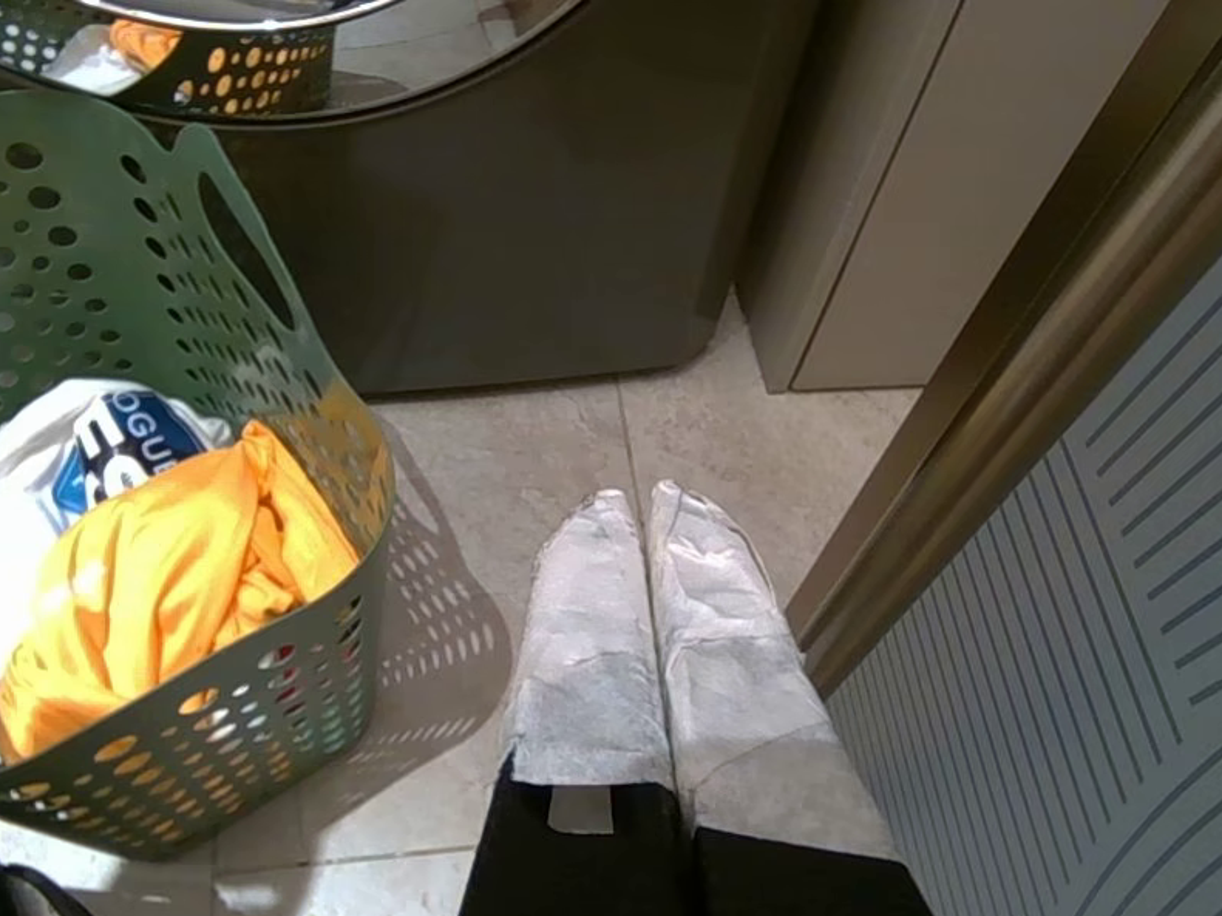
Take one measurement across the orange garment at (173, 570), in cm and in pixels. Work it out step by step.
True span ≈ 21.6 cm
Endpoints: (6, 664), (316, 490)
Span in pixels = √((316 − 6)² + (664 − 490)²) = 355 px
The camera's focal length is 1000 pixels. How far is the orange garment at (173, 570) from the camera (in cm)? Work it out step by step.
Depth = focal length × true span ÷ span in pixels = 1000 × 21.6 ÷ 355 = 60.8 cm
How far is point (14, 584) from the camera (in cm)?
63.1
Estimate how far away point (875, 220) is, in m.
0.733
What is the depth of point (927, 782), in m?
0.538
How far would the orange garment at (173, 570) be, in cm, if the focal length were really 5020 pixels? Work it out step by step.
Depth = focal length × true span ÷ span in pixels = 5020 × 21.6 ÷ 355 = 305.4 cm
